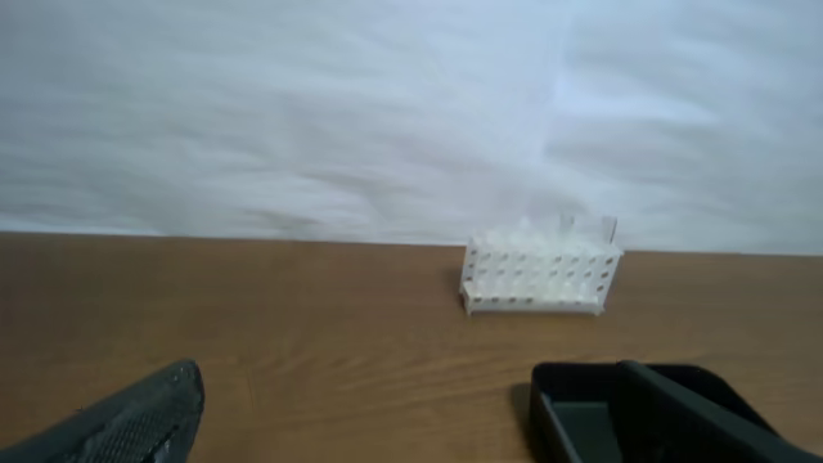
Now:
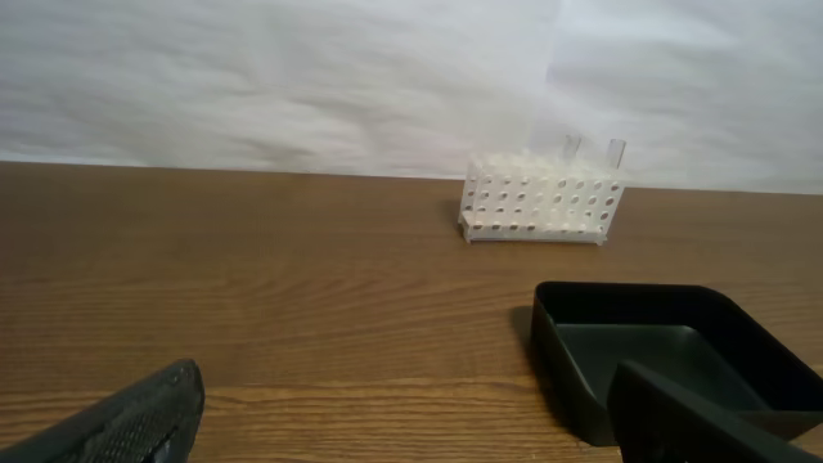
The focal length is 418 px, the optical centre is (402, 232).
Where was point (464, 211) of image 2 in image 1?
[465, 282]
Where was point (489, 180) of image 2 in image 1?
[488, 256]
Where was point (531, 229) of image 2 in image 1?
[530, 301]
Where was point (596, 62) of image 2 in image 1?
[587, 137]
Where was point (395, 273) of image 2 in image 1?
[398, 349]
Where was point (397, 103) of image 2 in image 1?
[401, 176]
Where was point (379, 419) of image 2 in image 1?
out of view
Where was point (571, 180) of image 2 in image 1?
[566, 256]
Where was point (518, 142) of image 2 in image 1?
[516, 210]
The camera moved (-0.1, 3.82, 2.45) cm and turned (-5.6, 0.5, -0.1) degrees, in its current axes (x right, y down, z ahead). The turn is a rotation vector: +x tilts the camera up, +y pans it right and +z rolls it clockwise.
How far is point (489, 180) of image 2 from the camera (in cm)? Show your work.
Same point in image 1: (488, 256)
Lens distortion: small
Without the rotation = (488, 256) rotated by (5.6, -0.5, 0.1) degrees = (484, 215)
Disparity in y = 215 - 180 = 35 px
Pixels from centre = 215 - 232 = -17 px
Depth = (focal length * move down - pixels from centre * move ahead) / disparity = (418 * 3.82 - (-17) * 2.45) / 35 = (1596.76 - (-41.65)) / 35 = 1638.41 / 35 = 46.8 cm
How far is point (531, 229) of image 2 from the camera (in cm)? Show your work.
Same point in image 1: (530, 301)
Lens distortion: small
Without the rotation = (530, 301) rotated by (5.6, -0.5, 0.1) degrees = (525, 260)
Disparity in y = 260 - 229 = 31 px
Pixels from centre = 260 - 232 = 28 px
Depth = (focal length * move down - pixels from centre * move ahead) / disparity = (418 * 3.82 - 28 * 2.45) / 31 = (1596.76 - 68.6) / 31 = 1528.16 / 31 = 49.3 cm
